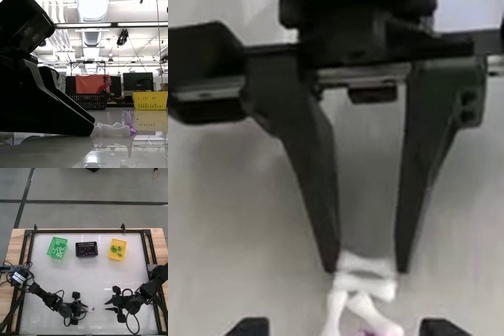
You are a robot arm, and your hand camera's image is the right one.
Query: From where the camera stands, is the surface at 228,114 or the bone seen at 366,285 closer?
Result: bone seen at 366,285
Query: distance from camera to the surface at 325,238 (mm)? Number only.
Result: 264
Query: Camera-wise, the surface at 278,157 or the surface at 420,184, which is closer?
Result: surface at 420,184
